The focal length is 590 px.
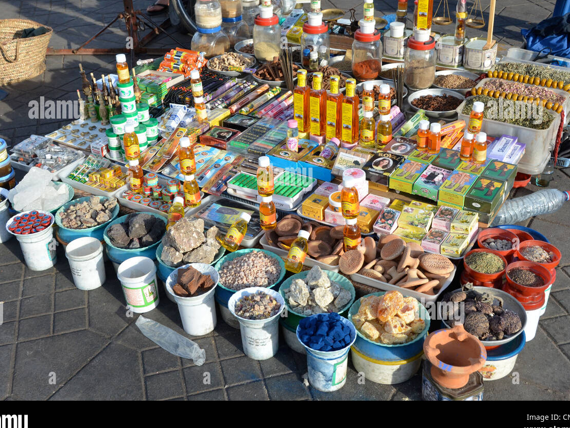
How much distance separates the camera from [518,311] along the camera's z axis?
2898mm

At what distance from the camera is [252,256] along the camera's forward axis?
3.21 metres

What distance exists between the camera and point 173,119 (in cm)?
437

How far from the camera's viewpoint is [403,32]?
4.89 m

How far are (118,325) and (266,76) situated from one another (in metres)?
2.49

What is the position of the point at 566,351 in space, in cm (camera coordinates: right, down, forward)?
(142, 69, 299)

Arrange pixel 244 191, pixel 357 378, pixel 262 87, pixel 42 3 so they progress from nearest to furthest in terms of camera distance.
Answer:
pixel 357 378 < pixel 244 191 < pixel 262 87 < pixel 42 3

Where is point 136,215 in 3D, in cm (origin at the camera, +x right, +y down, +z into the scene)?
(-89, 1, 350)

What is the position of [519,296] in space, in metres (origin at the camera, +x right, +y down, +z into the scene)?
(1.18, 0.41, 2.96)

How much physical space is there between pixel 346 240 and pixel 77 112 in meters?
3.27

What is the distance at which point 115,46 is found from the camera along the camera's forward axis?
260 inches

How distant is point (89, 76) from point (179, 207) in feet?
10.3

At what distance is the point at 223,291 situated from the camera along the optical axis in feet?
10.3

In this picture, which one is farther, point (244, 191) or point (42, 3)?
point (42, 3)

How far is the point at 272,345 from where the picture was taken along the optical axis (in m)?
2.99

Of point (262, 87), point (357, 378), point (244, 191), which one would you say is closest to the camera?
point (357, 378)

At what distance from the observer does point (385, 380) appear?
9.34ft

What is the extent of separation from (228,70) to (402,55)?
1471mm

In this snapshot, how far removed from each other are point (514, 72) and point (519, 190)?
0.96 meters

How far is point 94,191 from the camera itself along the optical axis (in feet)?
12.8

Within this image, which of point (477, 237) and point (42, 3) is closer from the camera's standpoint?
point (477, 237)

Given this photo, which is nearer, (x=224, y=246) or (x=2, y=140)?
(x=224, y=246)

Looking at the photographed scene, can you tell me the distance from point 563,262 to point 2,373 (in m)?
3.19
